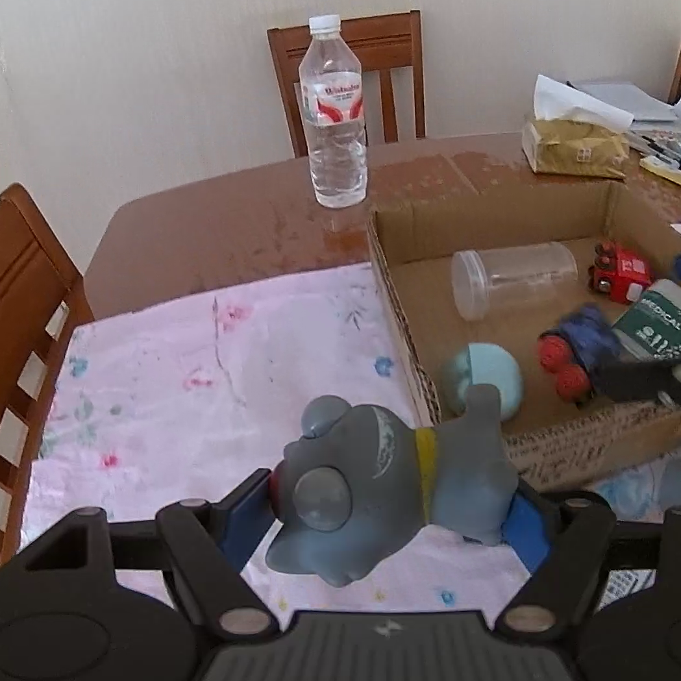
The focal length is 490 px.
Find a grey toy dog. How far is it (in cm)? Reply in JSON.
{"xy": [354, 489], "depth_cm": 12.1}
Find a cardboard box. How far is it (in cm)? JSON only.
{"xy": [560, 442], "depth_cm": 23.0}
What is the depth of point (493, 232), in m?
0.43
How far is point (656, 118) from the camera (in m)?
1.02
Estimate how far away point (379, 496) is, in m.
0.12
